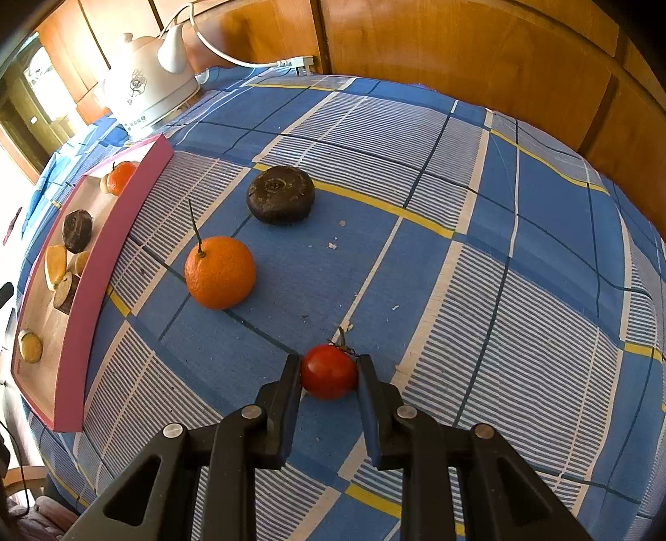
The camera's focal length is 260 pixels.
Of the spot at (278, 79) and the spot at (191, 377), which is a longer way from the camera? Use a full sentence. Between the spot at (278, 79) and the spot at (191, 377), the more distant from the lens is the spot at (278, 79).
Farther one, the spot at (369, 499) or the spot at (431, 107)? Use a full sentence. Of the spot at (369, 499) and the spot at (431, 107), the one sitting further away is the spot at (431, 107).
How far is the spot at (276, 209) from where the picture was taken? Roughly is fine. Use a full sentence. The estimated depth of the spot at (276, 209) from the camera is 0.15 m.
dist the spot at (431, 107) to the spot at (330, 167)? Roughly is fine. Use a full sentence. The direct distance between the spot at (431, 107) and the spot at (330, 167) works out to 0.14 m.
Distance from the spot at (363, 322) to the spot at (191, 377)? Roughly is fine. Use a full sentence. Measured in 3D, the distance from the spot at (191, 377) to the spot at (363, 322) is 0.10 m.
